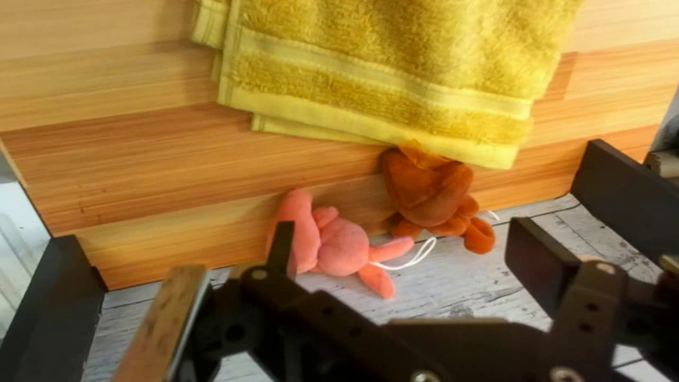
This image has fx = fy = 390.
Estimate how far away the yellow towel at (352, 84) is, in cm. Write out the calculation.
True size ≈ 16.0 cm
Edge pixels: (218, 84), (547, 84)
Apparent size = 547 - 218 = 329 px
Depth = focal length × true size / apparent size = 390 × 16.0 / 329 = 19.0 cm
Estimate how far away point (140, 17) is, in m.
0.163
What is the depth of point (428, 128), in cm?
19.9
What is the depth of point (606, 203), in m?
0.254
